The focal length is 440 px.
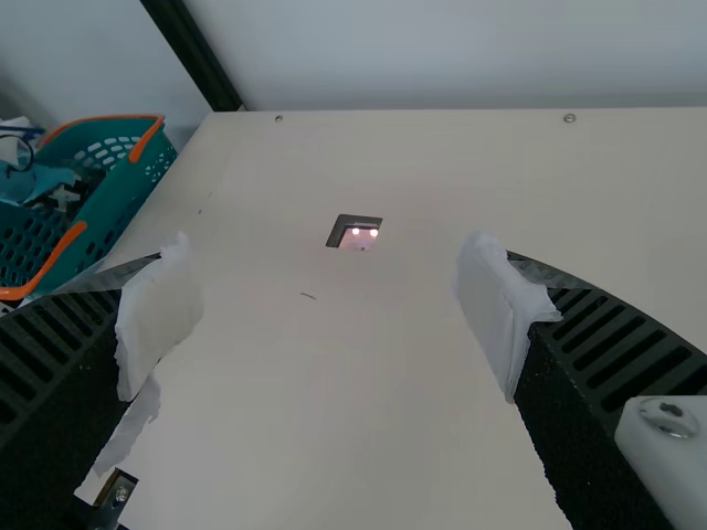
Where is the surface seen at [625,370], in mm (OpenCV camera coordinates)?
(44, 17, 70)

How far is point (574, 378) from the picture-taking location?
7.1cm

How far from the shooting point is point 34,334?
0.075 metres

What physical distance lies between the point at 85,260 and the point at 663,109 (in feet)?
2.604

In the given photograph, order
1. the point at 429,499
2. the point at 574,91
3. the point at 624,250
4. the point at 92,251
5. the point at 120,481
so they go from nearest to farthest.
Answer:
the point at 429,499, the point at 624,250, the point at 120,481, the point at 574,91, the point at 92,251

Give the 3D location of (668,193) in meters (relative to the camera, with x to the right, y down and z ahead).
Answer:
(0.316, -0.071, 0.431)

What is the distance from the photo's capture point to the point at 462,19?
53.9cm

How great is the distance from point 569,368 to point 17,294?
740mm

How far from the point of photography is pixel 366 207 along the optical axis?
1.804ft

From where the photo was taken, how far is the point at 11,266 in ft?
2.491

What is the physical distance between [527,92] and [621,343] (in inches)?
23.46

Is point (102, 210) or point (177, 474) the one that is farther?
point (102, 210)

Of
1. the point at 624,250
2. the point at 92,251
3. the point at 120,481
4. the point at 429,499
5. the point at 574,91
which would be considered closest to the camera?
the point at 429,499

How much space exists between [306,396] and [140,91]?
77.9cm

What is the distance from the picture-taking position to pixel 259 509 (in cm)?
39.6

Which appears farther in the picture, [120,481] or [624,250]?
[120,481]

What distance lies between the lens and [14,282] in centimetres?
75.4

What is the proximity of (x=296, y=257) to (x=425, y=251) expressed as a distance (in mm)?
162

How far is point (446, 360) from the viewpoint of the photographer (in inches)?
16.34

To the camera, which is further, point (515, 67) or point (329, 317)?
point (515, 67)

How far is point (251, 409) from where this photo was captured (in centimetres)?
45.3

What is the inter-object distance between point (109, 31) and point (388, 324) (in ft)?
2.487

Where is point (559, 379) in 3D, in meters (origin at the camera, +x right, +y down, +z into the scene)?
(0.035, 0.020, 0.074)
